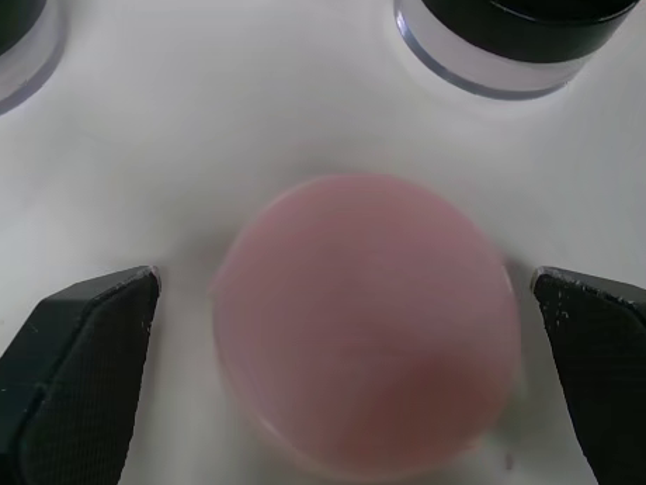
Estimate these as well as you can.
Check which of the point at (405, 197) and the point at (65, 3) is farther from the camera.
the point at (65, 3)
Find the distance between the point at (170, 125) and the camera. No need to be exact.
121mm
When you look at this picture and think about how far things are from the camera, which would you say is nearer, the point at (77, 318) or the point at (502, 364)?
the point at (77, 318)
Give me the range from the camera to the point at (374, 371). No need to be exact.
82mm
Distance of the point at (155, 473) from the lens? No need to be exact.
93mm
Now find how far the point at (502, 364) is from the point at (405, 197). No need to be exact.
31mm
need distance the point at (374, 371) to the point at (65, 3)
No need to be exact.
116mm
